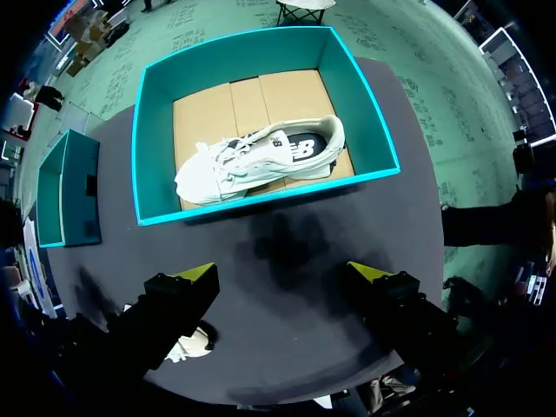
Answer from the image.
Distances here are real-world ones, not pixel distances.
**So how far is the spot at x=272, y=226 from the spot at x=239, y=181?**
0.121 meters

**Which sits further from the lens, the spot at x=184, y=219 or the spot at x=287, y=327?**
Farther: the spot at x=287, y=327

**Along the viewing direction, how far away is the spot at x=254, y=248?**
Roughly 0.335 meters.

